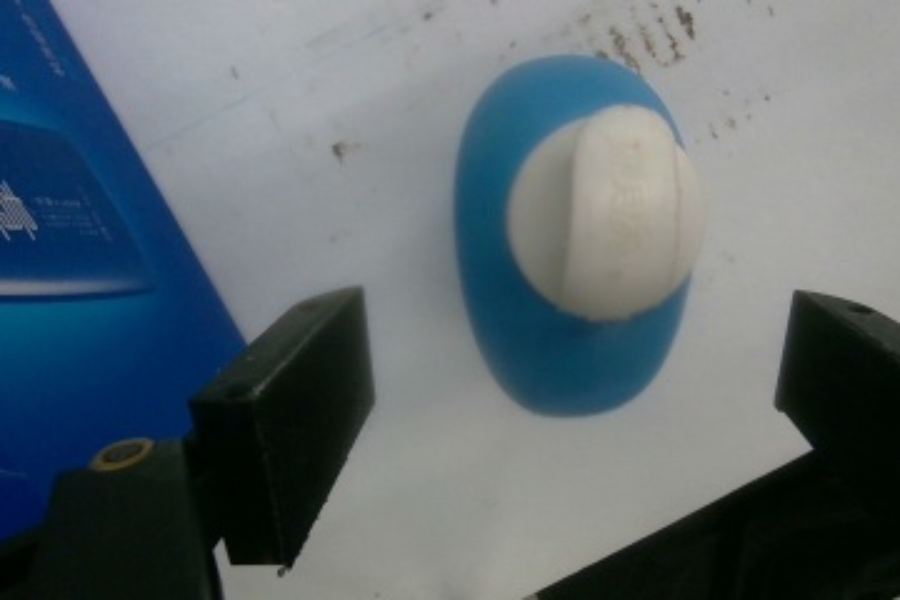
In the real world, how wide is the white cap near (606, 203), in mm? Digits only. 30
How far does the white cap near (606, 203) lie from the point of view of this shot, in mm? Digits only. 78
